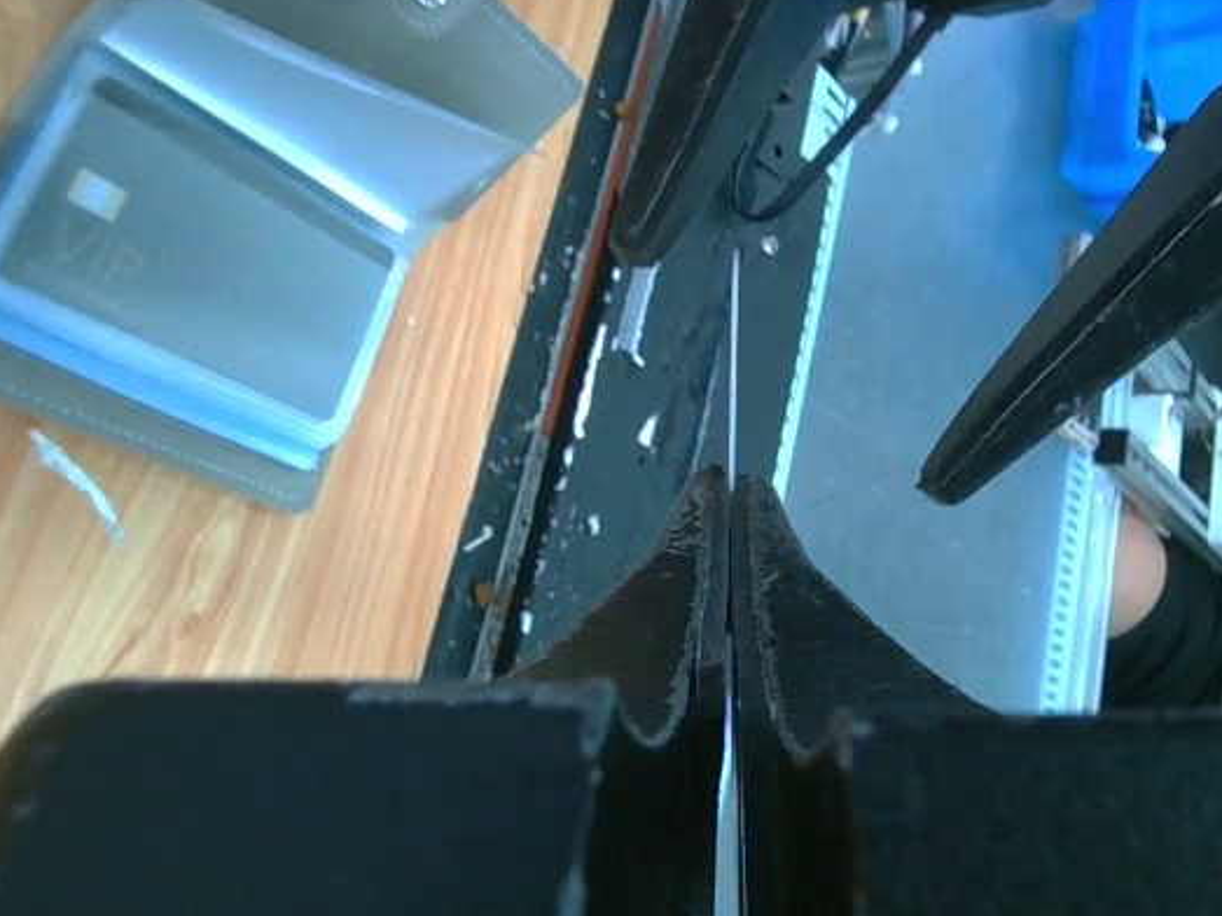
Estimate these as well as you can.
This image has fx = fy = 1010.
Along the viewing direction, how far away is the grey credit card?
Roughly 24.3 centimeters.

Tell me the width of the grey credit card in the real world.
Close to 8.7 centimeters.

